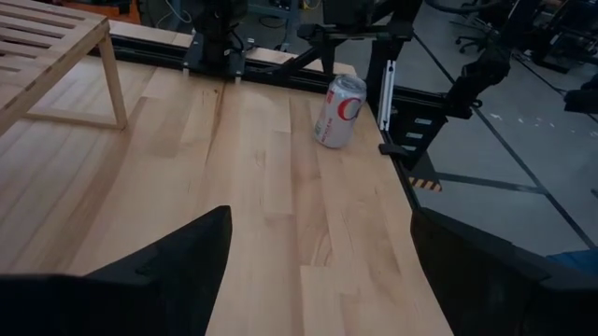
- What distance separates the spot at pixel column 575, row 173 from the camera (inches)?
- Maybe 100.5 in.
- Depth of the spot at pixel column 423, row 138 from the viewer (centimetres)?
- Approximately 80.3 cm.
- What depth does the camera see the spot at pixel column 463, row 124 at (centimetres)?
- 271.0 cm, roughly.
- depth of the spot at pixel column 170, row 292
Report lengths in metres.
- Its depth is about 0.061 m.
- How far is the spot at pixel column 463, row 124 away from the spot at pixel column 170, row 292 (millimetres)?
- It comes to 3073 mm.
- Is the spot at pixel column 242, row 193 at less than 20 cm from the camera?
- No
